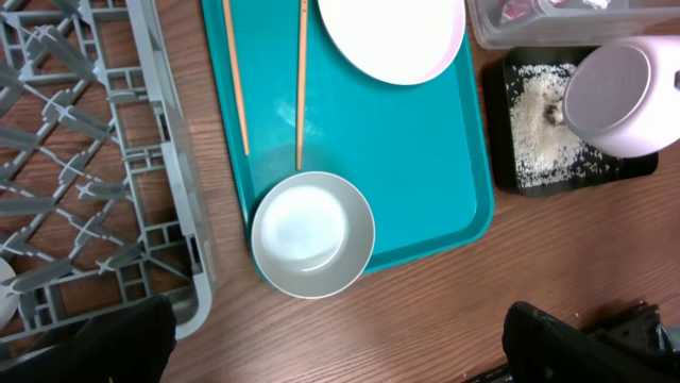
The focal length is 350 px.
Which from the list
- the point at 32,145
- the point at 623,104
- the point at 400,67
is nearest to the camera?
the point at 32,145

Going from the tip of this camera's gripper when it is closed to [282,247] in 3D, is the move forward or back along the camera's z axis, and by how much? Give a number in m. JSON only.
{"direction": "forward", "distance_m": 0.263}

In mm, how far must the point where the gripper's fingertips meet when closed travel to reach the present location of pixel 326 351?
319

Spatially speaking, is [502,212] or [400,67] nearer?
[400,67]

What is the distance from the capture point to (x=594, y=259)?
1.694 feet

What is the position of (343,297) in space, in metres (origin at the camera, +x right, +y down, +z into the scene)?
(0.003, 0.118, 0.387)

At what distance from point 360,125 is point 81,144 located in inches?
10.60

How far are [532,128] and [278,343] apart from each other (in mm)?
427

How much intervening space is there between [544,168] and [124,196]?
510 mm

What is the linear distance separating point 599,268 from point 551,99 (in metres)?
0.27

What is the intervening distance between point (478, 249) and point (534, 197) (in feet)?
0.39

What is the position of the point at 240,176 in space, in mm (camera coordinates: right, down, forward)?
(-99, -16, 342)

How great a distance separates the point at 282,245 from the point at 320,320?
3.79 inches

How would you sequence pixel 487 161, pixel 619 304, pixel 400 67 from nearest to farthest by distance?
pixel 400 67 → pixel 487 161 → pixel 619 304

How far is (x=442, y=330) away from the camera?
429 mm

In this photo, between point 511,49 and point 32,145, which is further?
point 511,49

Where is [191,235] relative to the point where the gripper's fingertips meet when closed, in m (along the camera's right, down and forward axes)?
(-0.106, -0.003, 0.152)

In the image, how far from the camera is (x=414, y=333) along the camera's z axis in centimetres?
41.6

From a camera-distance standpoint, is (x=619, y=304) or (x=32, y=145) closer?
(x=32, y=145)

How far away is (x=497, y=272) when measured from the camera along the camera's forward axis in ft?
1.50

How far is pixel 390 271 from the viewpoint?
1.332 ft

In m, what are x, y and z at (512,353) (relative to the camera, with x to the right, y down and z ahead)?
(0.046, 0.043, 0.092)

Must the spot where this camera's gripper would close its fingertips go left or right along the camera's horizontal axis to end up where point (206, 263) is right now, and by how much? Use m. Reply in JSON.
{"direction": "left", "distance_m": 0.099}

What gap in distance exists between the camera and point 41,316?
282 millimetres

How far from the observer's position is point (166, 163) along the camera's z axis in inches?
9.29

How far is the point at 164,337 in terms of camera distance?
0.297 ft

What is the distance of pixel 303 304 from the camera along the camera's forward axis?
0.37 meters
